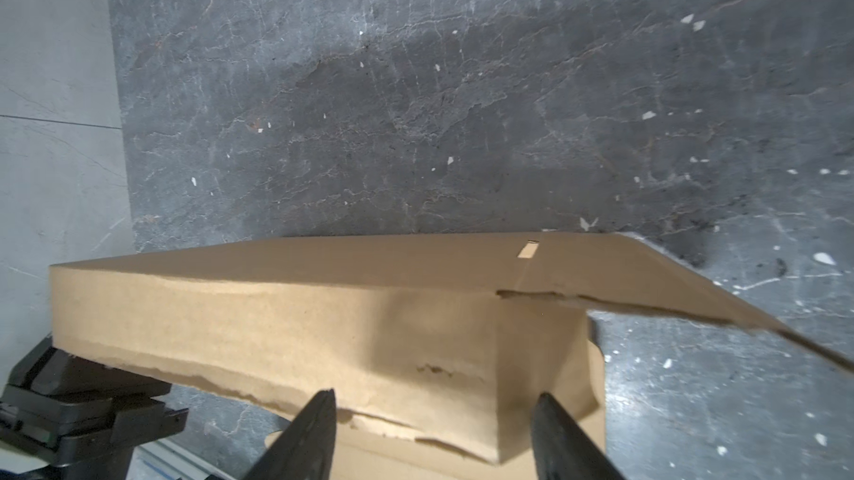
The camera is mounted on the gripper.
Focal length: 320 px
> how far left-right is the brown paper box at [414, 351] relative to the hand
Best guess: 0.5 cm to the left.
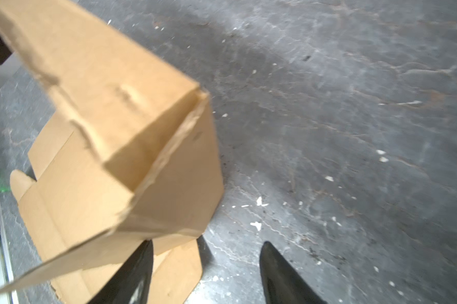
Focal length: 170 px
> how far left-right is the cardboard at [106, 149] relative to the hand
Best guess: 3.1 cm to the left.
